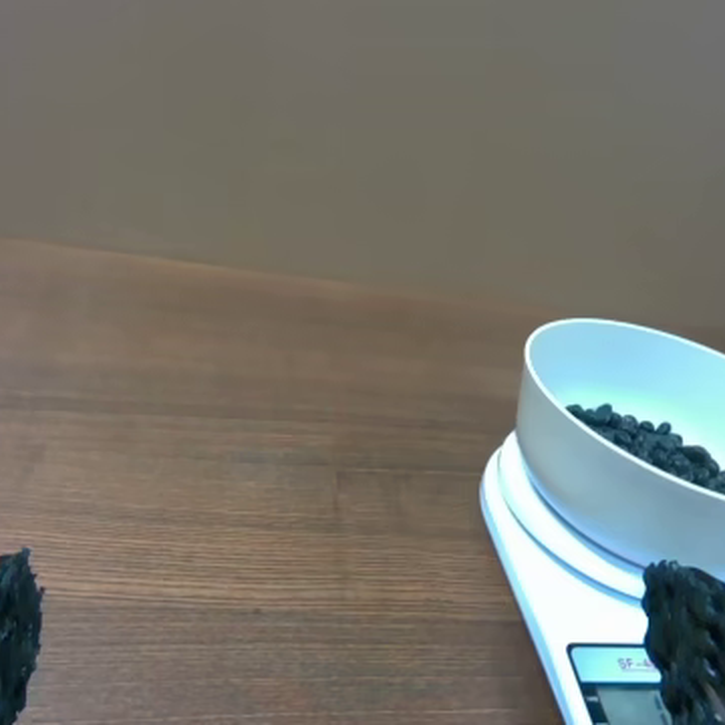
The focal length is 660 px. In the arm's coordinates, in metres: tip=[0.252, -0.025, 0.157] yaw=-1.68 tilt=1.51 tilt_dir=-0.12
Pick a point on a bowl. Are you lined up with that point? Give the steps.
Bowl: at (601, 361)
Where the gripper would land if lowered straight down: below the picture
Gap right in the picture ≈ 0.166 m
Gap up in the picture ≈ 0.282 m
Picture right, in the arm's axes = (cos(yaw), sin(yaw)) = (cos(-1.68), sin(-1.68)) = (-0.109, -0.994)
Picture up, in the arm's axes = (-sin(yaw), cos(yaw)) = (0.994, -0.109)
Move = gap right · picture right + gap up · picture up = 0.166 · (-0.109, -0.994) + 0.282 · (0.994, -0.109) = (0.262, -0.196) m
Target = tip + move = (0.252, -0.025) + (0.262, -0.196) = (0.514, -0.221) m
Length of the move = √(0.262² + (-0.196)²) = 0.327 m
Lined up (within 0.02 m)? 0.327 ≥ 0.02, so no
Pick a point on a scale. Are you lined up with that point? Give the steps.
Scale: at (578, 585)
Where the gripper would land if lowered straight down: below the picture
Gap right in the picture ≈ 0.133 m
Gap up in the picture ≈ 0.149 m
Picture right, in the arm's axes = (cos(yaw), sin(yaw)) = (cos(-1.68), sin(-1.68)) = (-0.109, -0.994)
Picture up, in the arm's axes = (-sin(yaw), cos(yaw)) = (0.994, -0.109)
Move = gap right · picture right + gap up · picture up = 0.133 · (-0.109, -0.994) + 0.149 · (0.994, -0.109) = (0.134, -0.148) m
Target = tip + move = (0.252, -0.025) + (0.134, -0.148) = (0.386, -0.173) m
Length of the move = √(0.134² + (-0.148)²) = 0.200 m
Lined up (within 0.02 m)? 0.200 ≥ 0.02, so no
